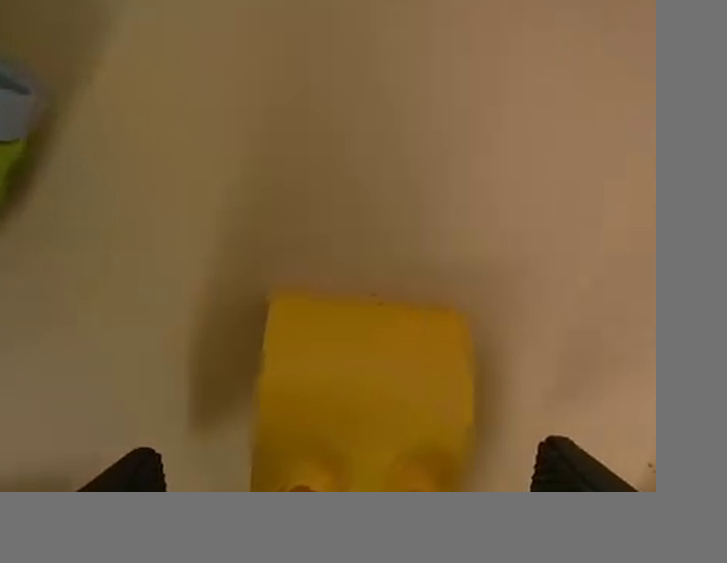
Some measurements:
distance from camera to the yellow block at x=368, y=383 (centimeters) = 9
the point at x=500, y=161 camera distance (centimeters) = 10
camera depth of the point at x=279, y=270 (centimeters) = 10
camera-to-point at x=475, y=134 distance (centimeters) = 10
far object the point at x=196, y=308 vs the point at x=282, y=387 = point at x=196, y=308
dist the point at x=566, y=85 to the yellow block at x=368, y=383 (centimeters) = 6
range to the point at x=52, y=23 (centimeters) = 9
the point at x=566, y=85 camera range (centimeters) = 9
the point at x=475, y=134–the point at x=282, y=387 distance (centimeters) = 5
